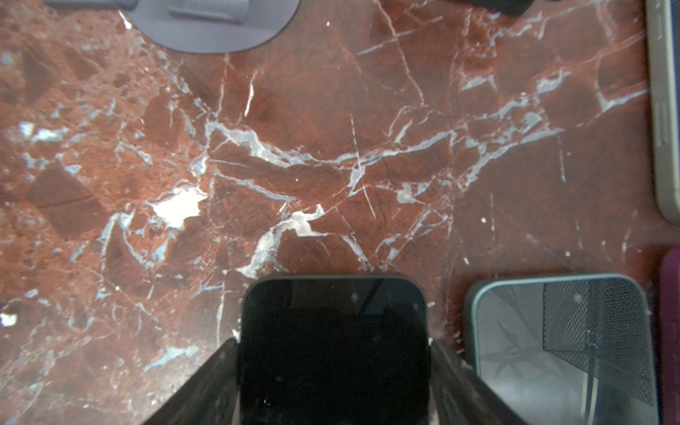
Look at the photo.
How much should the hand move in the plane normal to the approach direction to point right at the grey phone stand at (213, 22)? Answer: left 5.0 cm / up 11.1 cm
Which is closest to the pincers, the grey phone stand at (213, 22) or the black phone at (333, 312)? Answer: the black phone
